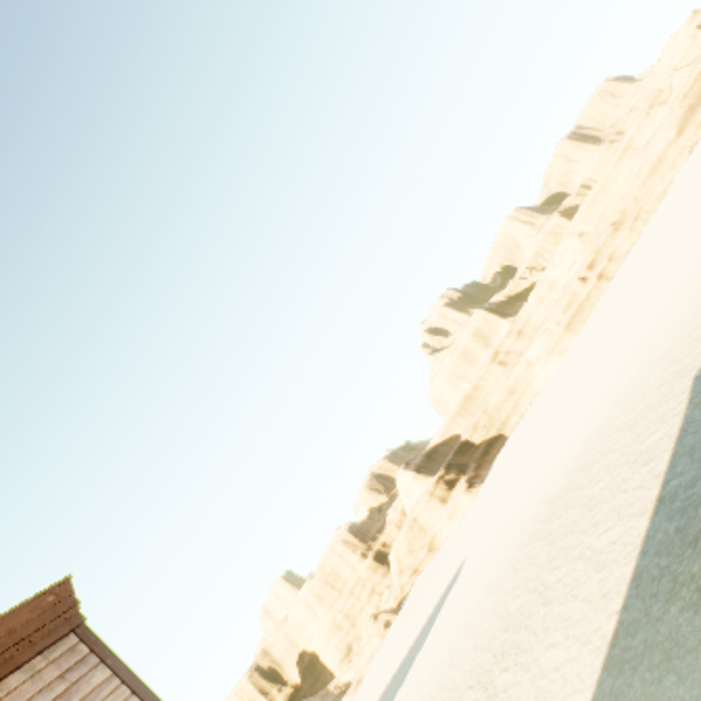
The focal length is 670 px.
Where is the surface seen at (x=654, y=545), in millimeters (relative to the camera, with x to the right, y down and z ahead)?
(6238, 4073, 16276)

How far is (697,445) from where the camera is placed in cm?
1768

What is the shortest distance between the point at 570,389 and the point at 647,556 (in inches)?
1658

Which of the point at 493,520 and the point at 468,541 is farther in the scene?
the point at 468,541

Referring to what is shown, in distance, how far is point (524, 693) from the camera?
18574 mm

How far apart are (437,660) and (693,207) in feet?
119

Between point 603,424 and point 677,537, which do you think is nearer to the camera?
point 677,537

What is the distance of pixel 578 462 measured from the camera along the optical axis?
105ft

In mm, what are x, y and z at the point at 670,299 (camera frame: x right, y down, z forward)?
(14938, -2755, 35793)

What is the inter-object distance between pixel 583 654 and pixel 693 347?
40.2 ft

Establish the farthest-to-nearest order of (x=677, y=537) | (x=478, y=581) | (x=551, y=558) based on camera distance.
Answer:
(x=478, y=581) → (x=551, y=558) → (x=677, y=537)

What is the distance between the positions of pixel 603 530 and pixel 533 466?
28.3 metres

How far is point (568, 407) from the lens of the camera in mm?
49992

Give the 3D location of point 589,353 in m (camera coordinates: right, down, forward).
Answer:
(18.91, -0.17, 60.45)

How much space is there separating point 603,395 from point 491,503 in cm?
2691

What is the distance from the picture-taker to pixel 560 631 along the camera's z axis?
62.3ft

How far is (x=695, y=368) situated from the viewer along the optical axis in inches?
885

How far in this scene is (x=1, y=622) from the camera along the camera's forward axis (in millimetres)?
6537

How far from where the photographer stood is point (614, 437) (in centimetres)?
2797

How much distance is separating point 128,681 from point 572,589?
51.8 feet

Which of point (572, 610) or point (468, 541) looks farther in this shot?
point (468, 541)

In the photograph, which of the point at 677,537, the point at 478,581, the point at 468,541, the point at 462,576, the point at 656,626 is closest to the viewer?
the point at 656,626

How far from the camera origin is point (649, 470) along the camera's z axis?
20302 millimetres
